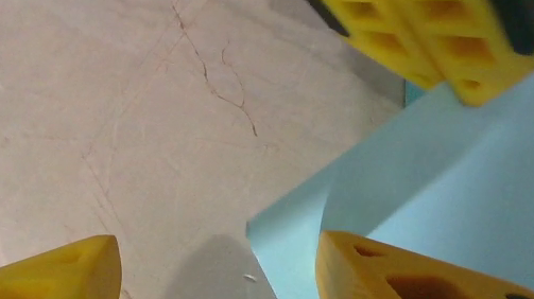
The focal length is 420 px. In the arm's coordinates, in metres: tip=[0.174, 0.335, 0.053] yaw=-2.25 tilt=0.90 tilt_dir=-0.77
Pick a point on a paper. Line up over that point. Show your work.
Paper: at (450, 174)
Spot straight below the gripper: (204, 267)
Error right in the picture ≈ 0.057 m
Error up in the picture ≈ 0.018 m
Picture right, in the arm's axes = (cos(yaw), sin(yaw)) = (cos(-2.25), sin(-2.25)) = (-0.628, -0.778)
Picture up, in the arm's axes = (-sin(yaw), cos(yaw)) = (0.778, -0.628)
Move = error right × picture right + error up × picture up = 0.057 × (-0.628, -0.778) + 0.018 × (0.778, -0.628) = (-0.022, -0.056) m
Target = tip + move = (0.174, 0.335) + (-0.022, -0.056) = (0.152, 0.279) m
Length of the move = √((-0.022)² + (-0.056)²) = 0.060 m
Lined up before the move (within 0.02 m)? 0.060 ≥ 0.02, so no
